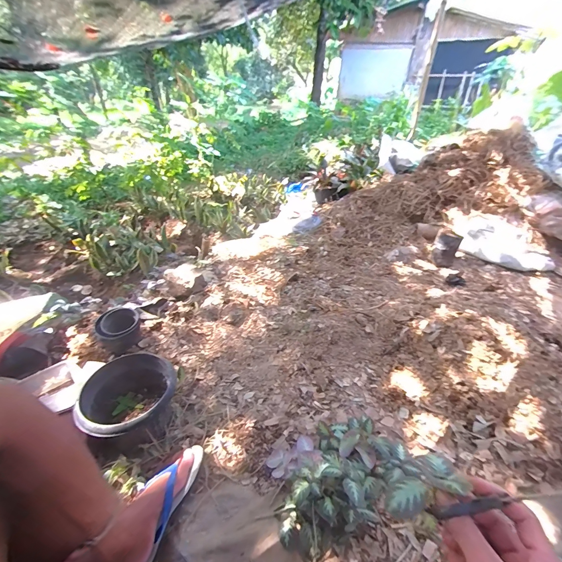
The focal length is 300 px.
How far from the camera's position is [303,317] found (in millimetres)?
1161

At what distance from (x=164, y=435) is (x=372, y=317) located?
772mm

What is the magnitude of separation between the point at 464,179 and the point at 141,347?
1.989 metres

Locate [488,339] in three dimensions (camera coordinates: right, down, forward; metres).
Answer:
(0.618, 0.173, 0.884)

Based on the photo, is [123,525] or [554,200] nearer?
[123,525]

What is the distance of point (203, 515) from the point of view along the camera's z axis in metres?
0.659

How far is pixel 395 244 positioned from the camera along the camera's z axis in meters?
1.672

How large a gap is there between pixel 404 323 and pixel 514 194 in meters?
1.384

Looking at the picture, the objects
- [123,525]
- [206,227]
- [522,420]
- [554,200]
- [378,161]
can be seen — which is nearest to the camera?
[123,525]

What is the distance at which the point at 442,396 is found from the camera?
2.719 ft

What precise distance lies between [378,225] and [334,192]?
1.872ft

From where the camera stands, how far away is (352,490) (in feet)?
1.943

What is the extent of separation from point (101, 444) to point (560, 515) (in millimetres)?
1101

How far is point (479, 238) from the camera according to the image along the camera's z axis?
1568 mm

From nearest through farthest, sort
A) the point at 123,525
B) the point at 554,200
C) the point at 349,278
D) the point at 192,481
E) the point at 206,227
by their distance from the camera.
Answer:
1. the point at 123,525
2. the point at 192,481
3. the point at 349,278
4. the point at 554,200
5. the point at 206,227

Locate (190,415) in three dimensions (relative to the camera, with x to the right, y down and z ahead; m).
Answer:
(-0.267, 0.399, 0.875)

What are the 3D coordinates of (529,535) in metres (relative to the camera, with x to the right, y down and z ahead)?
(0.220, 0.225, 0.262)

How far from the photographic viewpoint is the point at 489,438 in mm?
744

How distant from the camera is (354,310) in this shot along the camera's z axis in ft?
3.810

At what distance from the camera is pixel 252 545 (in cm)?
60.2

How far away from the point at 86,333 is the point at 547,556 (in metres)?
1.448

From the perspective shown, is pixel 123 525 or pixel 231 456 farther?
pixel 231 456

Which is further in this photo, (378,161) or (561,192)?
(378,161)
